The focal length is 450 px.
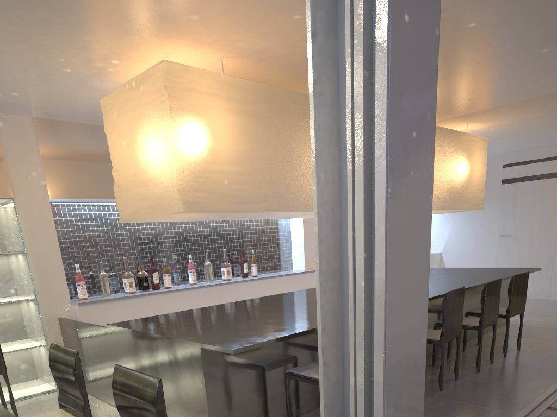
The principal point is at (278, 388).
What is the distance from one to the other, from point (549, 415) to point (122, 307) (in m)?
1.98

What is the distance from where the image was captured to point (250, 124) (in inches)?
60.7

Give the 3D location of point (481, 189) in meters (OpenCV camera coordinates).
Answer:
(1.29, -1.26, 2.83)

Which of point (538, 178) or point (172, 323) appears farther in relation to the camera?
point (538, 178)

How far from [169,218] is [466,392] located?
1.43m

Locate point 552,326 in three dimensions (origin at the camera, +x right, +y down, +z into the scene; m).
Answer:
(1.78, -0.40, 2.92)

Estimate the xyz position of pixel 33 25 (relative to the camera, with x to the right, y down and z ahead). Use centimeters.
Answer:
(-64, -96, 118)

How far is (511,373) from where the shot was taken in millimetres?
2056

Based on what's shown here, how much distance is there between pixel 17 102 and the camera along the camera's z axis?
176cm

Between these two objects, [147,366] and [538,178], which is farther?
[538,178]

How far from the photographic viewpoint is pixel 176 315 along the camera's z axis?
1.90 metres

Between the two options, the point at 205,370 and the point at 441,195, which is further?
the point at 441,195

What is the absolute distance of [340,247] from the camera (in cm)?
89

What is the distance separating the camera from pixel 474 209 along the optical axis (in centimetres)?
282

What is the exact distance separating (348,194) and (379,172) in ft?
0.23

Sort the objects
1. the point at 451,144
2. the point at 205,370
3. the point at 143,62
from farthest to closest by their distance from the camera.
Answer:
the point at 451,144 > the point at 143,62 > the point at 205,370

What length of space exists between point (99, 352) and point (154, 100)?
39.0 inches

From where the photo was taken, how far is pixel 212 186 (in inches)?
58.4

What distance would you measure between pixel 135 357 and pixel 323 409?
985mm

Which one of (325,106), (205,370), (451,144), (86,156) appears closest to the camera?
(325,106)

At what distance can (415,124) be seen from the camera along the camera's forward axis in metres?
0.73

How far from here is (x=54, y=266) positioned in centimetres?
213

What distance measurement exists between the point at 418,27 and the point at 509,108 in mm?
2147
